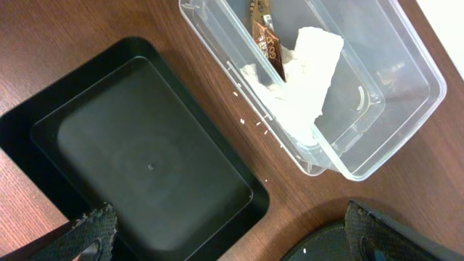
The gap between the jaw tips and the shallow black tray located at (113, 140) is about 25.3 cm.
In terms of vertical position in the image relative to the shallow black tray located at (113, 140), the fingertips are further down.
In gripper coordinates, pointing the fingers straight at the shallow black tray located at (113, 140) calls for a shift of 15.1 cm left and 6.9 cm down.
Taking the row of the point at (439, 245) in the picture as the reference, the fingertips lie above it.
